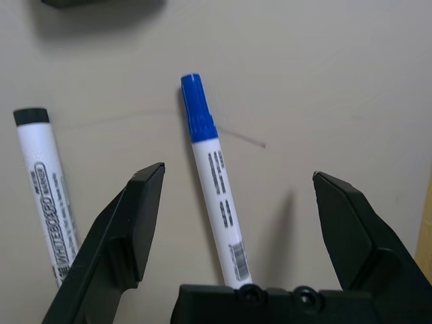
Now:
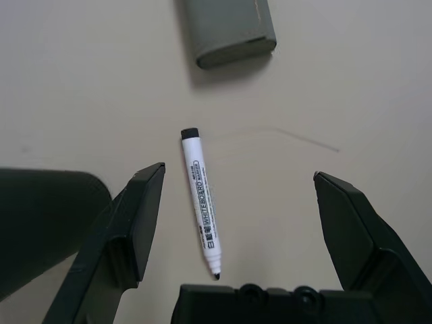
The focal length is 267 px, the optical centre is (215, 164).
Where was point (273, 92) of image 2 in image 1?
[170, 53]
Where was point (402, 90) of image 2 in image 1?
[347, 61]
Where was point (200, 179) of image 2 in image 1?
[49, 193]
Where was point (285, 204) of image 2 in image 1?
[190, 222]
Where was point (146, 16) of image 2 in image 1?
out of view
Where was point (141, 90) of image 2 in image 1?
out of view
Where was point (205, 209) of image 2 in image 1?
[59, 241]
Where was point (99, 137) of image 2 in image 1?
out of view
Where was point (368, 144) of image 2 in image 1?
[303, 135]
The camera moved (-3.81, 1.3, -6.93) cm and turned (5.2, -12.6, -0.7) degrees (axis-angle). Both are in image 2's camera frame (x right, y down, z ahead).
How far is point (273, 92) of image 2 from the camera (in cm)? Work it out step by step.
Match in image 1: (170, 53)
Lens distortion: small
Without the rotation = (170, 53) rotated by (-5.2, 12.6, 0.7) degrees = (231, 81)
Disparity in x = 231 − 273 = -42 px
Pixels from centre = 231 − 215 = 16 px
Depth = (focal length × move right − pixels from centre × move ahead) ÷ disparity = (267 × (-3.81) − 16 × (-6.93)) ÷ (-42) = (-1017.27 − (-110.88)) ÷ (-42) = -906.39 ÷ (-42) = 21.6 cm
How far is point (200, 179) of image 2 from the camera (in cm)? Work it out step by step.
Match in image 1: (49, 193)
Lens distortion: small
Without the rotation = (49, 193) rotated by (-5.2, 12.6, 0.7) degrees = (120, 212)
Disparity in x = 120 − 200 = -80 px
Pixels from centre = 120 − 215 = -95 px
Depth = (focal length × move right − pixels from centre × move ahead) ÷ disparity = (267 × (-3.81) − (-95) × (-6.93)) ÷ (-80) = (-1017.27 − 658.35) ÷ (-80) = -1675.62 ÷ (-80) = 20.9 cm
